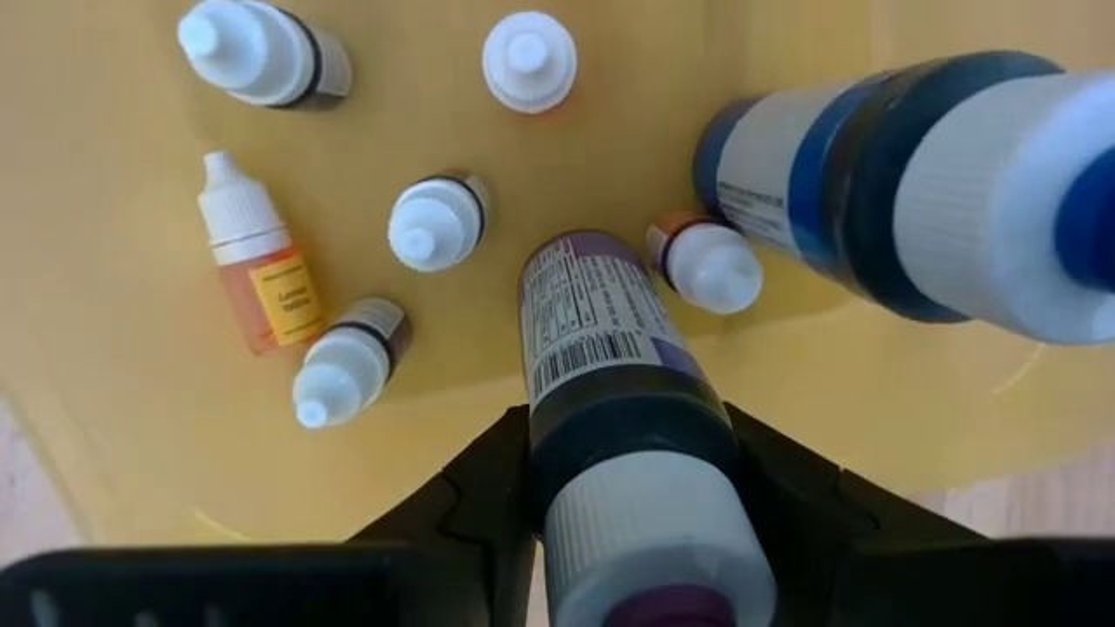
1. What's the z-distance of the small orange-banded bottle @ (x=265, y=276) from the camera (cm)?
approximately 13.8 cm
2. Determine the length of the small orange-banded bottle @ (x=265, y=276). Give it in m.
approximately 0.048 m
